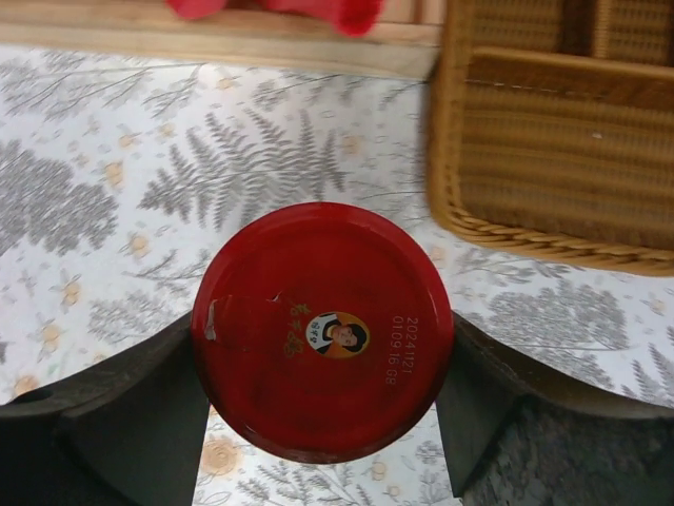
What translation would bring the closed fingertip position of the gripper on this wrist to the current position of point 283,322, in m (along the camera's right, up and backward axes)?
(-0.008, 0.002, 0.039)

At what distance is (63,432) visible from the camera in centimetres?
5.7

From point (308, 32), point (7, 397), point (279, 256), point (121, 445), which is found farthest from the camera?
point (7, 397)

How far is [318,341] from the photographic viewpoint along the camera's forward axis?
11.0 centimetres

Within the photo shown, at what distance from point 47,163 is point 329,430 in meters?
0.338

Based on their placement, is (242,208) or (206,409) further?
(242,208)

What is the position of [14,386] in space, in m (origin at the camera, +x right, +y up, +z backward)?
(-0.242, -0.100, -0.331)

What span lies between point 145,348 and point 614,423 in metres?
0.089

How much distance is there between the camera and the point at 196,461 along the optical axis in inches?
4.55

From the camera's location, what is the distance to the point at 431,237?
0.349 meters

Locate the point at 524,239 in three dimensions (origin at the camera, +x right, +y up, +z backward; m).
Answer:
(0.119, 0.008, -0.292)

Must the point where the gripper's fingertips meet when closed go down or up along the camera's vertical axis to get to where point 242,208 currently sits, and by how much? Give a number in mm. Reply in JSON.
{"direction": "up", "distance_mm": 53}

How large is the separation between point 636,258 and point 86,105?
40.5cm

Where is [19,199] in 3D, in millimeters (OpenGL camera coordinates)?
(-243, 41, -340)

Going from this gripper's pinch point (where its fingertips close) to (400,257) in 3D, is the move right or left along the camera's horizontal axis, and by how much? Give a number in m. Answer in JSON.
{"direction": "right", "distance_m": 0.020}

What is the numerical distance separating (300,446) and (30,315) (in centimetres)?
31.5

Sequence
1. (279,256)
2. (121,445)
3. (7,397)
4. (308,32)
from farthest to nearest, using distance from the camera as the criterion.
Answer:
(7,397) > (308,32) > (279,256) > (121,445)

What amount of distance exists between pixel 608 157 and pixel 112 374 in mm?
376

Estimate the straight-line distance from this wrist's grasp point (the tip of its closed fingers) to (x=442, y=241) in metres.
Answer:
0.219

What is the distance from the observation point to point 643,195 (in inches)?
13.77

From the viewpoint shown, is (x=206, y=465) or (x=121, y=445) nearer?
(x=121, y=445)

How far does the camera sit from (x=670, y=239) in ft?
1.139

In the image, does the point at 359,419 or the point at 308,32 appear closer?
the point at 359,419

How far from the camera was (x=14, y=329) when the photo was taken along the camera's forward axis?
1.095 ft

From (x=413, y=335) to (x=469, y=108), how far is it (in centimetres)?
28.3

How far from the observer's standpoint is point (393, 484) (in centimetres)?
33.6

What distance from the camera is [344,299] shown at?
0.110 m
